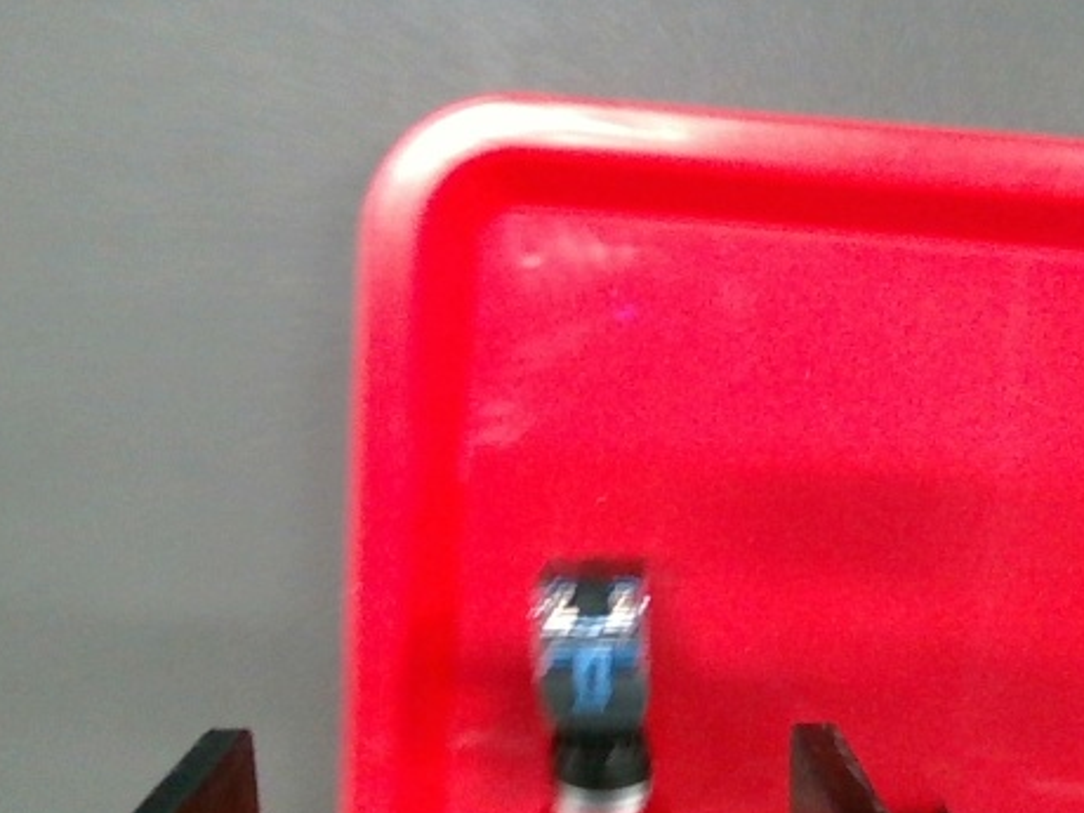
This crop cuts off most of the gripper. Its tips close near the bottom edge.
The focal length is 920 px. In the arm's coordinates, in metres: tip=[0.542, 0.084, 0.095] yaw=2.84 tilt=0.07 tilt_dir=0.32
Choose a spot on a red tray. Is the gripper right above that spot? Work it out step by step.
Red tray: at (946, 418)
Where the gripper would land: (558, 657)
Gap right in the picture ≈ 0.105 m
Gap up in the picture ≈ 0.055 m
Picture right, in the arm's axes = (cos(yaw), sin(yaw)) = (cos(2.84), sin(2.84)) = (-0.955, 0.297)
Picture up, in the arm's axes = (-sin(yaw), cos(yaw)) = (-0.297, -0.955)
Move = gap right × picture right + gap up × picture up = 0.105 × (-0.955, 0.297) + 0.055 × (-0.297, -0.955) = (-0.117, -0.021) m
Target = tip + move = (0.542, 0.084) + (-0.117, -0.021) = (0.425, 0.063) m
Length of the move = √((-0.117)² + (-0.021)²) = 0.119 m
Lined up (within 0.02 m)? 0.119 ≥ 0.02, so no
